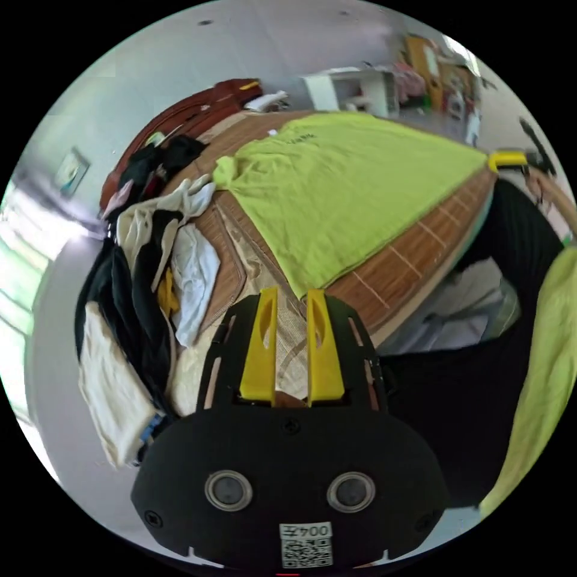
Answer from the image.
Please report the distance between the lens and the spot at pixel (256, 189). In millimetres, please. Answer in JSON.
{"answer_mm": 432}
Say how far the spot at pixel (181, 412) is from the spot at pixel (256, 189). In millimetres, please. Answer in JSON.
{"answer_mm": 585}
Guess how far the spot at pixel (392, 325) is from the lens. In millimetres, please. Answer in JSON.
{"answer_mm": 198}
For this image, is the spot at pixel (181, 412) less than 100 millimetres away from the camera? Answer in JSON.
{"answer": false}
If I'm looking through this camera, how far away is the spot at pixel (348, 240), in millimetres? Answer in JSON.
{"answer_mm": 261}
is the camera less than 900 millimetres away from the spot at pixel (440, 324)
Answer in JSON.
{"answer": true}
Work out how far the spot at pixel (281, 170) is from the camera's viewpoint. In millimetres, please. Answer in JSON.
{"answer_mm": 437}
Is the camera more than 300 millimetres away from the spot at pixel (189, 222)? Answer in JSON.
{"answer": true}
